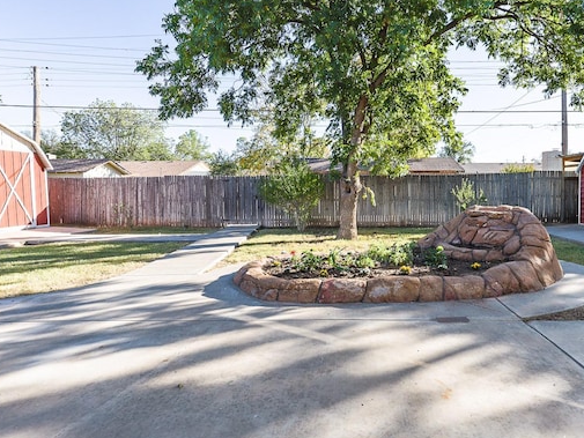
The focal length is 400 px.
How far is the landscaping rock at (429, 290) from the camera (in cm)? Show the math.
Edge pixels: (431, 275), (431, 301)
Real span ~ 28.5 cm
Span in pixels = 301 - 275 = 26 px
Distance from the camera = focal length * real span / span in pixels = 400 * 28.5 / 26 = 438.5 cm
